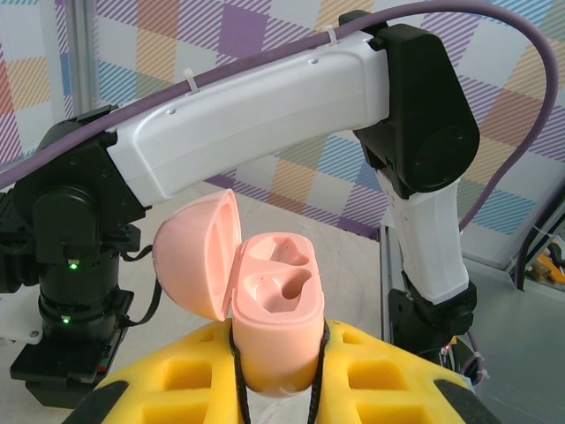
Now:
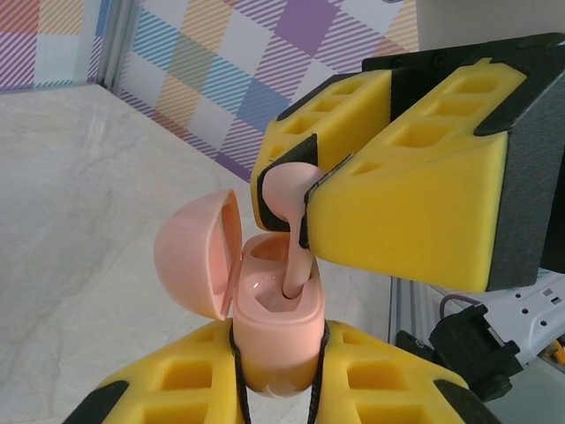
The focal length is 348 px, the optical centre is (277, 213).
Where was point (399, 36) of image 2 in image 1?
[328, 26]
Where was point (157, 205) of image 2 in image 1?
[152, 233]
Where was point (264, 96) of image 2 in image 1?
hidden
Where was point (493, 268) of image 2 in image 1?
moved
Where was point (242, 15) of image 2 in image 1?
[185, 44]
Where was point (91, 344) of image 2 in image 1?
[119, 360]
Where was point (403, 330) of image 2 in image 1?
[395, 288]
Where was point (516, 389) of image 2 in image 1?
[510, 315]
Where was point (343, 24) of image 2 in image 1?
[276, 28]
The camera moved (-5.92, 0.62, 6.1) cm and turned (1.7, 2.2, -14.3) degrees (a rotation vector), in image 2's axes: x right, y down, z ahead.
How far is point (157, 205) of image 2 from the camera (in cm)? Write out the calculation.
Match in image 1: (152, 233)
Lens distortion: small
Corrected for the turn = (152, 233) rotated by (-1.7, -2.2, 14.3) degrees = (134, 210)
Shift in x = 134 - 157 = -23 px
Pixels from centre = 134 - 277 = -143 px
Depth = (focal length * move right - pixels from centre * move ahead) / shift = (348 * (-5.92) - (-143) * 6.1) / (-23) = (-2060.16 - (-872.3)) / (-23) = -1187.86 / (-23) = 51.6 cm
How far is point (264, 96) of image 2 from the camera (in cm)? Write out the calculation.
Match in image 1: hidden, so can't triangulate
Estimated depth: about 68.8 cm
